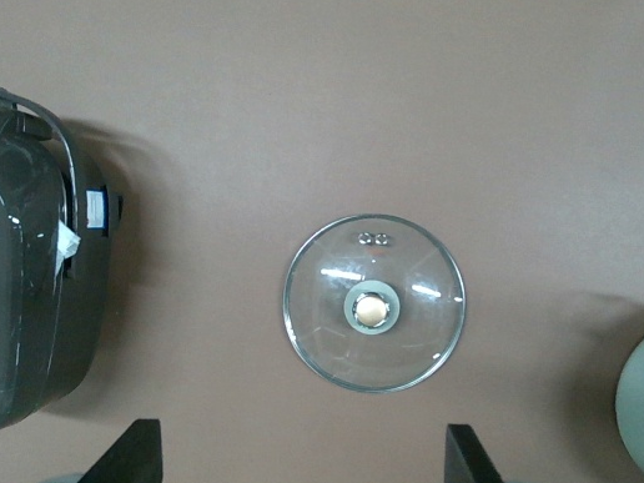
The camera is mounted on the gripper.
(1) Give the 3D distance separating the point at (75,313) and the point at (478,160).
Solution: 53.2 cm
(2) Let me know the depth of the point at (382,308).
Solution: 58.9 cm
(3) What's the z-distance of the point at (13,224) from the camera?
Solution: 48.4 cm
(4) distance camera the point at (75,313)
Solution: 57.1 cm
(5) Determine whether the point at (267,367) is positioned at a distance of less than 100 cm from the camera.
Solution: yes
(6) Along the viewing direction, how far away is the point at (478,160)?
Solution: 62.7 cm
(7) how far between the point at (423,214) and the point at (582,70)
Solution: 26.7 cm
